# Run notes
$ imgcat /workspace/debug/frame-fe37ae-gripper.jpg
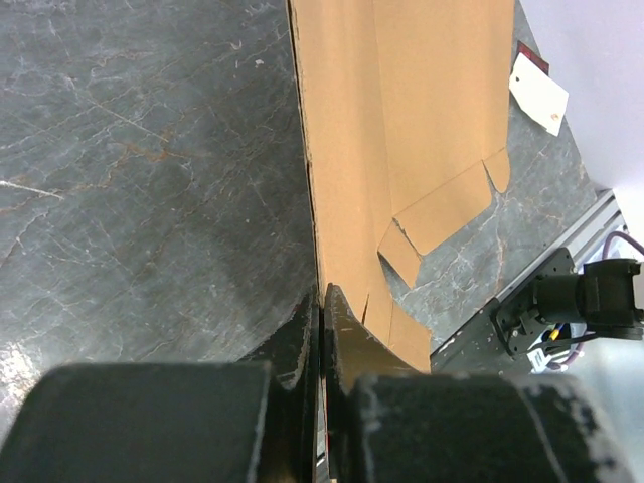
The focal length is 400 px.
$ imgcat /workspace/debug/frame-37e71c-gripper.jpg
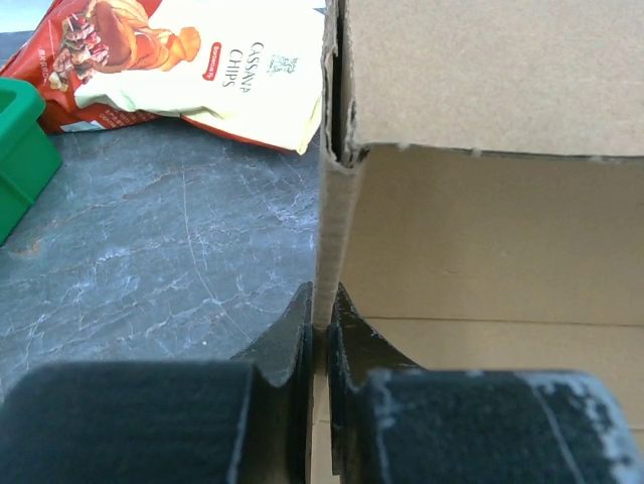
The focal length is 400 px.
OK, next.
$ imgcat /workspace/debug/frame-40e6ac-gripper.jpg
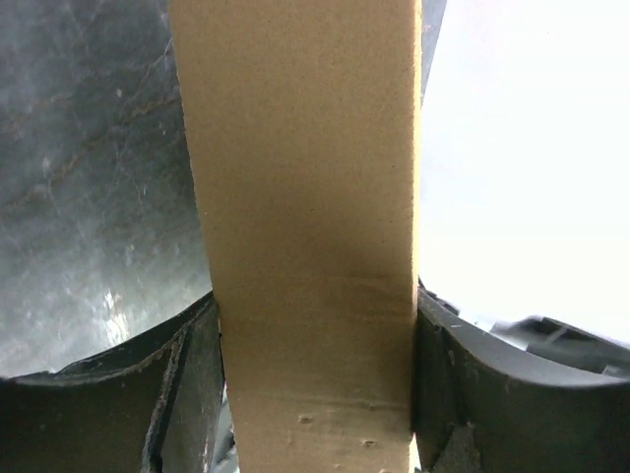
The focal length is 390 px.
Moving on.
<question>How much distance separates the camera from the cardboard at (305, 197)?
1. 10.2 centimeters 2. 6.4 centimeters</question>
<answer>1</answer>
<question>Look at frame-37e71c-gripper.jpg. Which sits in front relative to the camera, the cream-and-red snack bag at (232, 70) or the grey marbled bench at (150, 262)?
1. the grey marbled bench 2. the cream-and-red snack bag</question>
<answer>1</answer>
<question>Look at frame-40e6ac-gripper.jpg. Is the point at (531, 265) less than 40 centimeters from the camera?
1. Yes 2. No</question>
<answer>2</answer>
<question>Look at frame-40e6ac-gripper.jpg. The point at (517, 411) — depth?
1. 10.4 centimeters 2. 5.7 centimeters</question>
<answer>2</answer>
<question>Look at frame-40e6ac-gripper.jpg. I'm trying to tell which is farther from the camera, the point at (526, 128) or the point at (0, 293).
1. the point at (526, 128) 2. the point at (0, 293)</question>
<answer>1</answer>
